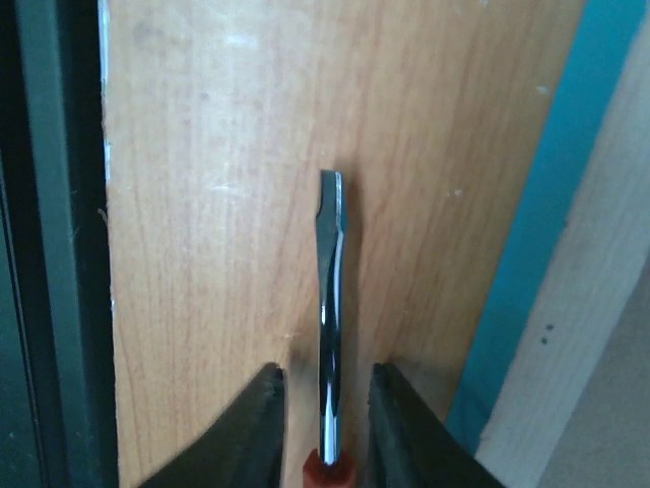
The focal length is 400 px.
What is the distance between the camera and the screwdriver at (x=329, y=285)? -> approx. 88 millimetres
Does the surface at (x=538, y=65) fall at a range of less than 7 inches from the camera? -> yes
